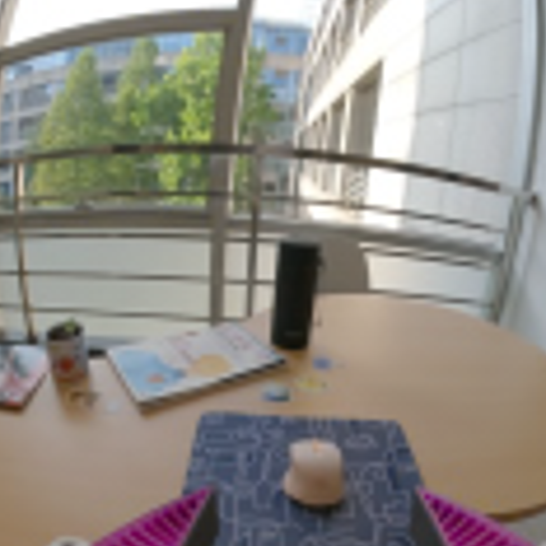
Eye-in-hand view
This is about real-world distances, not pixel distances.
- need distance pixel <16, 91> to pixel <450, 193>
Roughly is fine.
- approx. 8 ft
- Of the two, pixel <226, 413> and pixel <81, 77>, which one is farther back?
- pixel <81, 77>
- How far is pixel <16, 91> from where the picture was taken? Roughly is fine.
- approx. 6 ft
- the depth at pixel <450, 193>? Roughly is fine.
- approx. 7 ft
- camera to pixel <193, 198> distance pls
Roughly is fine.
- approx. 6 ft
